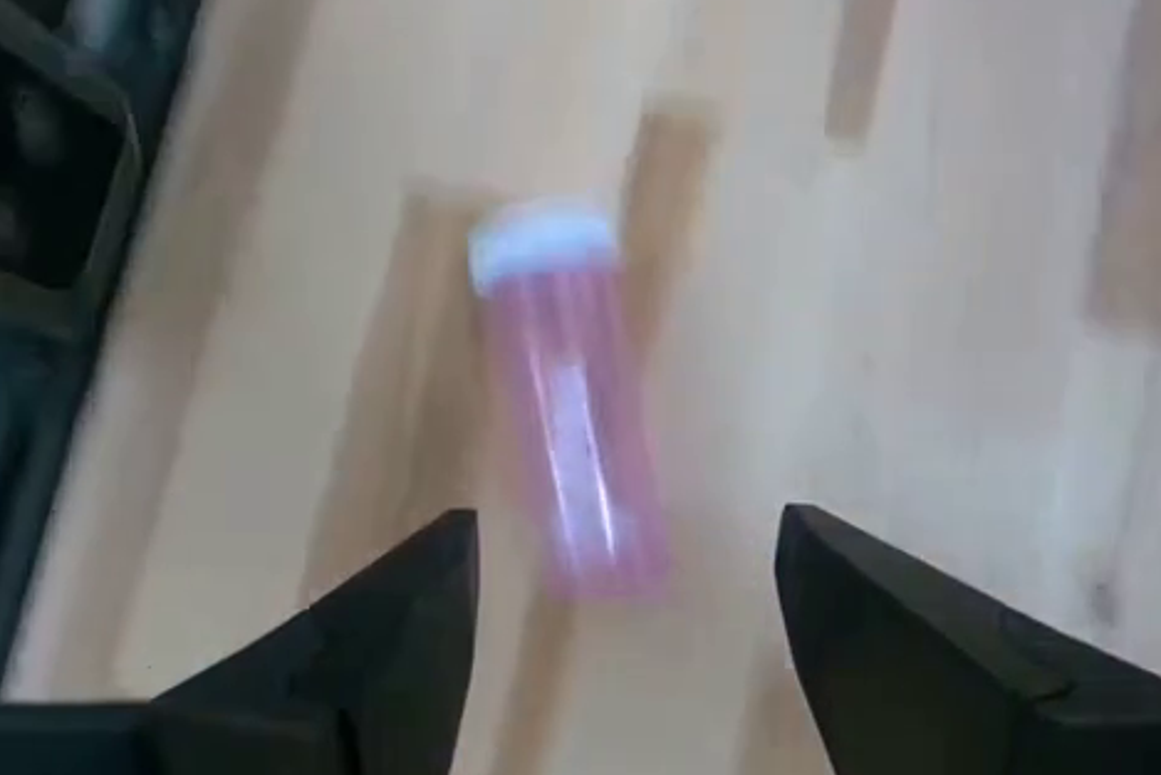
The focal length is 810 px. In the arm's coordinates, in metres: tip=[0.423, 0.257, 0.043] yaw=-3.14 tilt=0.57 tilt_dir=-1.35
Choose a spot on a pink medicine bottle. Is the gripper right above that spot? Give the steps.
Pink medicine bottle: pixel (573, 427)
Spot straight below the gripper: (647, 548)
Offset right in the image ≈ -0.013 m
Offset up in the image ≈ 0.021 m
Image right, in the arm's axes = (cos(yaw), sin(yaw)) = (cos(-3.14), sin(-3.14)) = (-1.000, -0.002)
Image up, in the arm's axes = (-sin(yaw), cos(yaw)) = (0.002, -1.000)
Move = offset right × image right + offset up × image up = -0.013 × (-1.000, -0.002) + 0.021 × (0.002, -1.000) = (0.013, -0.021) m
Goal = tip + move = (0.423, 0.257) + (0.013, -0.021) = (0.436, 0.236) m
Distance to move = √(0.013² + (-0.021)²) = 0.025 m
Lined up (within 0.02 m)? 0.025 ≥ 0.02, so no
